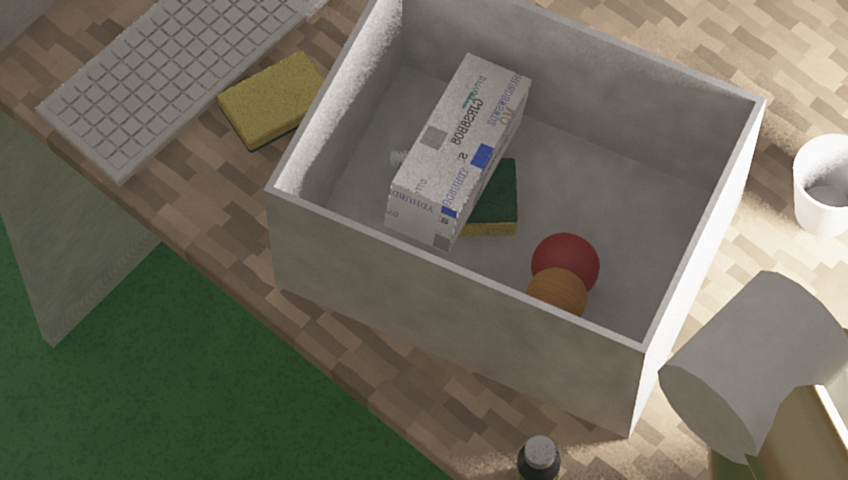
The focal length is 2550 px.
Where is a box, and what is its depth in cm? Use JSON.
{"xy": [456, 153], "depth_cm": 255.3}
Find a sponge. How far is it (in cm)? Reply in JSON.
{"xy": [271, 101], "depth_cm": 271.6}
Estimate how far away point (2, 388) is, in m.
3.382
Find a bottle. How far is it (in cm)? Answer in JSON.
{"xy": [538, 460], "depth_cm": 246.7}
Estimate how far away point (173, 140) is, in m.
2.725
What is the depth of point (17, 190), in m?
3.019
